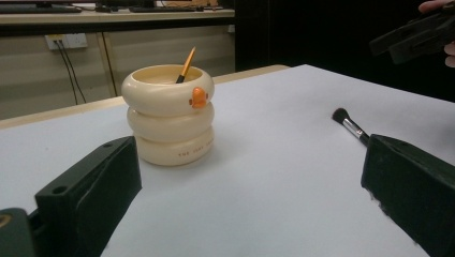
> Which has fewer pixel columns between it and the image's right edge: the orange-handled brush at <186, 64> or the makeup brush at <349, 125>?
the makeup brush
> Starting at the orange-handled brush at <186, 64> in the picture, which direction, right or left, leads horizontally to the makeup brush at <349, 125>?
right
